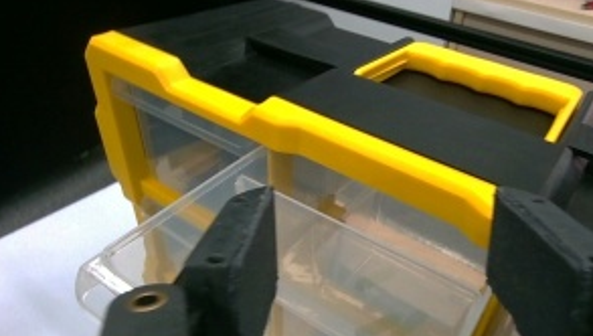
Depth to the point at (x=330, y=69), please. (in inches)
9.6 in
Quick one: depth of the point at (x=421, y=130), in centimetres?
18.6 cm
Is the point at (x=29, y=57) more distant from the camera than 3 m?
No
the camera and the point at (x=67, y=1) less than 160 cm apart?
Yes
